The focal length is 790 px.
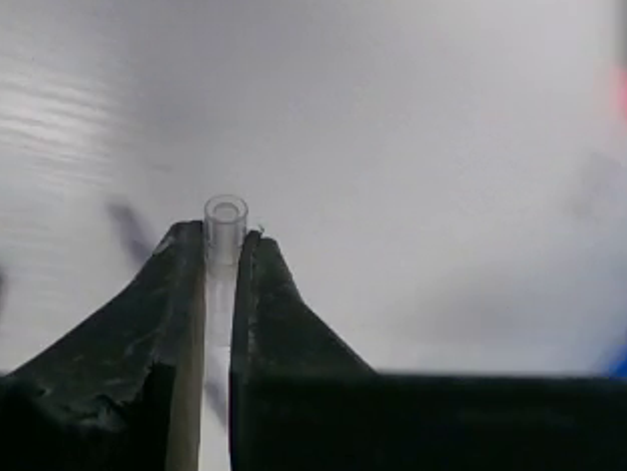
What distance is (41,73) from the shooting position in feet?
0.671

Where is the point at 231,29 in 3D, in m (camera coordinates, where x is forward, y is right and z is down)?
(0.223, -0.024, -0.060)

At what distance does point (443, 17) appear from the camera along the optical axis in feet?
0.843

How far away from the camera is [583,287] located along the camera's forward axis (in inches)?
16.19

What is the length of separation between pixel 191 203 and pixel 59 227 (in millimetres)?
43

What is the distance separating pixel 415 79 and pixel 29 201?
0.437 ft

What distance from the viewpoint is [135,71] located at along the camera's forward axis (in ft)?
0.712

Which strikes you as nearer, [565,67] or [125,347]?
[125,347]

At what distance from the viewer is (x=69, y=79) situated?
209mm

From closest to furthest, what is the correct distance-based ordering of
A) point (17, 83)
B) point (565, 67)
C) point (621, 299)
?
1. point (17, 83)
2. point (565, 67)
3. point (621, 299)

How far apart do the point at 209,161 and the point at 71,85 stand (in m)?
0.054

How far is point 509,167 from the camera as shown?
1.058ft

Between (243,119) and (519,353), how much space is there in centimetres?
24.0

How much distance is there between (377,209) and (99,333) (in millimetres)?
216

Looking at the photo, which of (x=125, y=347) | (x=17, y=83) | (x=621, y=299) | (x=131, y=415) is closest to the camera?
(x=131, y=415)

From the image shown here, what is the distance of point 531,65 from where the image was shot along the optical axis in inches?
11.47

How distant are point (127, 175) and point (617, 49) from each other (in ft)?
0.644

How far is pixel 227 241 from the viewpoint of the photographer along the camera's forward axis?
141 millimetres

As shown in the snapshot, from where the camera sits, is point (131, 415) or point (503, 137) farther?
point (503, 137)

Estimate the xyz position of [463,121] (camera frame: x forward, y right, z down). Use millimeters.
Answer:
(293, 55, -43)

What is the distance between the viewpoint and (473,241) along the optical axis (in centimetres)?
34.3

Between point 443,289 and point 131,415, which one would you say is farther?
point 443,289

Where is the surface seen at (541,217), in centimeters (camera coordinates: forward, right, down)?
(35.5, 10.0, -0.9)
